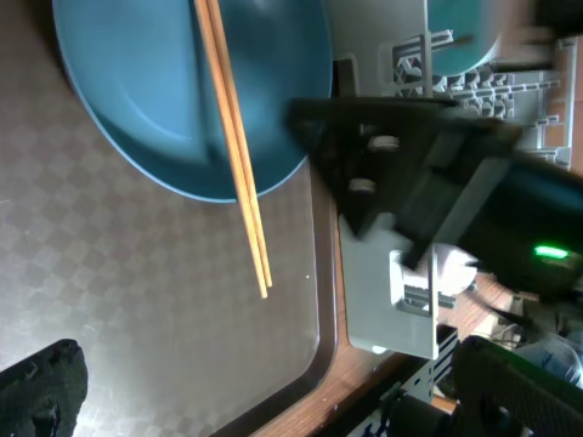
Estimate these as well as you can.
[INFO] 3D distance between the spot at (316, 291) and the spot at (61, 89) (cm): 28.5
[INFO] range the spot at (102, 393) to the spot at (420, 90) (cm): 33.4
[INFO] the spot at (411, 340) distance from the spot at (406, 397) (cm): 14.0
